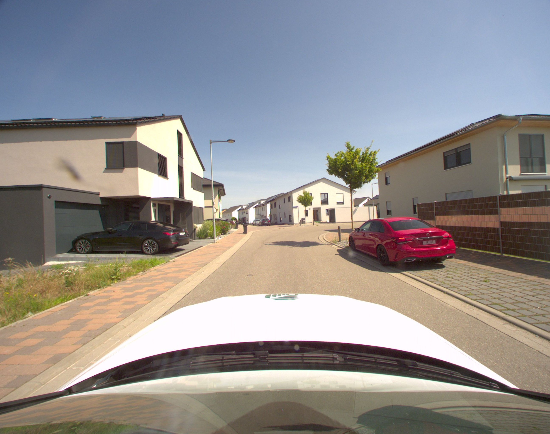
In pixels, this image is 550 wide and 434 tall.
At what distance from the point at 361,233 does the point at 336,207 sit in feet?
109

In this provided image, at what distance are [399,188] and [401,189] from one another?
1.01 ft

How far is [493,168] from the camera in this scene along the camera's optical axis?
10971 millimetres

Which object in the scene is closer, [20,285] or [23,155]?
[20,285]

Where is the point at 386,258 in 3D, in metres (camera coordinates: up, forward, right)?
(-1.23, 6.00, 3.14)

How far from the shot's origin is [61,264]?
24.9ft

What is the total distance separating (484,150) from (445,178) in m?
2.60

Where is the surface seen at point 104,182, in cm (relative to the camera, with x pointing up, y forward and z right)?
(167, 1051, -889)

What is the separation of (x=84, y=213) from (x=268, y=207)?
176 ft

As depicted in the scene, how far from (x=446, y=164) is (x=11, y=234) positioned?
73.8 feet

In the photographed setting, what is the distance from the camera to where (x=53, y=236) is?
8244 mm

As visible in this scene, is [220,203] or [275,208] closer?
[220,203]

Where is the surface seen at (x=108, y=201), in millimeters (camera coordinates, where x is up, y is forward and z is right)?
(766, 10997, -9121)

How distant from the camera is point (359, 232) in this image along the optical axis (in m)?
8.12

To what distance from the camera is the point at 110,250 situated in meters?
8.70

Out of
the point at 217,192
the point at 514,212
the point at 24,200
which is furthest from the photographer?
the point at 217,192

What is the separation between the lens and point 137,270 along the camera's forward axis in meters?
5.90

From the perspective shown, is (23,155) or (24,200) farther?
(23,155)

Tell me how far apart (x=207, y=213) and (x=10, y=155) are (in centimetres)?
1487

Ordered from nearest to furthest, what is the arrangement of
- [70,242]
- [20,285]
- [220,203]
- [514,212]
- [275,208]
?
[20,285] → [514,212] → [70,242] → [220,203] → [275,208]

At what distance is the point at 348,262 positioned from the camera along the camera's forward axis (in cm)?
701

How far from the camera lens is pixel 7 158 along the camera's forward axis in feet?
34.1

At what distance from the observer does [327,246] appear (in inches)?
429
